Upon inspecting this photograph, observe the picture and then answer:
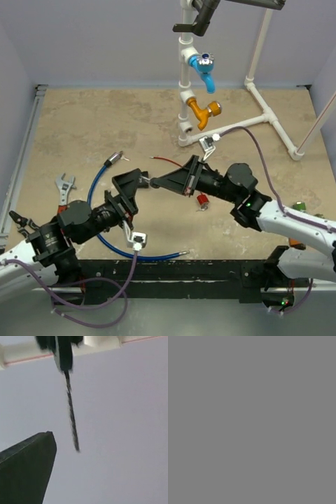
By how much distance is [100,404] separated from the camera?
0.742m

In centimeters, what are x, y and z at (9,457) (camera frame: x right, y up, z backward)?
(-2.4, -1.2, -11.6)

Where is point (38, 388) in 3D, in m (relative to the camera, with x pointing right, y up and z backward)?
(-0.098, 0.074, -0.770)

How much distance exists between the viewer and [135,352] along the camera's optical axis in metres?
0.724

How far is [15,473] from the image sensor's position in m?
0.118

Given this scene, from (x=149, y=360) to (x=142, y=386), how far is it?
64 millimetres

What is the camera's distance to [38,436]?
0.142m

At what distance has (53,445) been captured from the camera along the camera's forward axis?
158mm

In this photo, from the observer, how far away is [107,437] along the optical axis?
2.422 ft

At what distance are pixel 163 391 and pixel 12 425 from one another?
351mm

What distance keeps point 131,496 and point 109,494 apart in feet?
0.158

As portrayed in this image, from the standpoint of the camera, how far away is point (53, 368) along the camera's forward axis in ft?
2.502

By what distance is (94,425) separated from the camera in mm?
745

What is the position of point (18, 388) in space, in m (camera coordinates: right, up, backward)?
(-0.142, 0.073, -0.780)

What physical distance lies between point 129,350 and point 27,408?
0.870ft

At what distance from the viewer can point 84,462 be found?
0.749 meters
